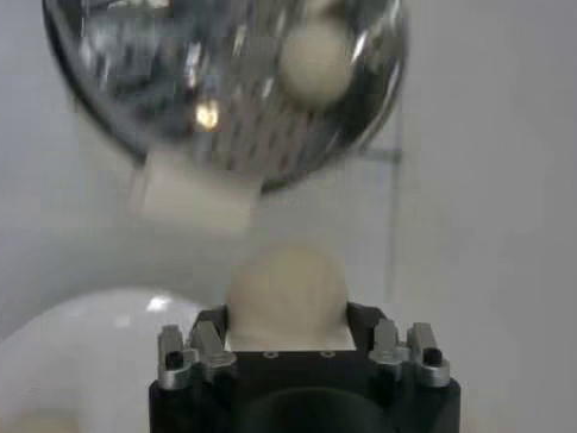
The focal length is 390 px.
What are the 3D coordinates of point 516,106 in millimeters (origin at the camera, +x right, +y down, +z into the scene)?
(431, -208, 760)

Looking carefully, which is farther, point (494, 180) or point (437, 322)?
point (494, 180)

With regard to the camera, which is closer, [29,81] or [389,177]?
[29,81]

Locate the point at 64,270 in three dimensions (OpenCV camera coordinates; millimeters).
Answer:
(-238, 57, 403)

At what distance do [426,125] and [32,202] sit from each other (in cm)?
57.4

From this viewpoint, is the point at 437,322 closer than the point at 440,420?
No

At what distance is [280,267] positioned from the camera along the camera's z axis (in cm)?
23.4

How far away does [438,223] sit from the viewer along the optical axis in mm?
650

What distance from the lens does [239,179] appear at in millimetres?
293

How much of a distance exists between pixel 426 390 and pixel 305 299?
0.307 feet

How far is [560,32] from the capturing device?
2.707 ft

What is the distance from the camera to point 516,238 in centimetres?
73.3

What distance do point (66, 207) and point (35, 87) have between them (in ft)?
0.44

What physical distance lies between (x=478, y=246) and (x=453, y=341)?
17.1 cm

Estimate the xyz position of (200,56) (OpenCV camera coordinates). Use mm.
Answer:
(-79, -142, 348)

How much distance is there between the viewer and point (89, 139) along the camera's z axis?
0.43m

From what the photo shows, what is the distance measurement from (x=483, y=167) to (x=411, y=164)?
0.17 m

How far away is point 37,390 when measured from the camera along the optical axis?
37.2cm

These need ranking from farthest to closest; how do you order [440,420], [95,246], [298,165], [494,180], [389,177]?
[494,180] > [389,177] > [95,246] > [298,165] > [440,420]

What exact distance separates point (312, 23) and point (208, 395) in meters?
0.35

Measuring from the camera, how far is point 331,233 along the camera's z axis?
1.835 ft

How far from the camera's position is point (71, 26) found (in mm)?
290

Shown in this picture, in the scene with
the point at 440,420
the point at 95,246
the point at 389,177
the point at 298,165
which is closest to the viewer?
the point at 440,420
